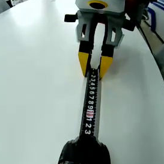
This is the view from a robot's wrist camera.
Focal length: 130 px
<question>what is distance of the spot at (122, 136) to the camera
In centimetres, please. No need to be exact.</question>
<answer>It's roughly 17 centimetres from the lens.</answer>
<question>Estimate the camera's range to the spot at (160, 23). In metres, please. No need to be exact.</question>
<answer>Depth: 2.01 metres.</answer>
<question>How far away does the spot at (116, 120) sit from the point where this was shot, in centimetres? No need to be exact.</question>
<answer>Looks like 19 centimetres.</answer>
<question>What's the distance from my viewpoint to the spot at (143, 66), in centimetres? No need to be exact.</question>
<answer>Close to 29 centimetres.</answer>
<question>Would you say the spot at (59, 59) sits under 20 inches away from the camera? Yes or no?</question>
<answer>yes</answer>
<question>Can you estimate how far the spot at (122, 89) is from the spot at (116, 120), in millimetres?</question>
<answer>Best guess: 68 millimetres.</answer>
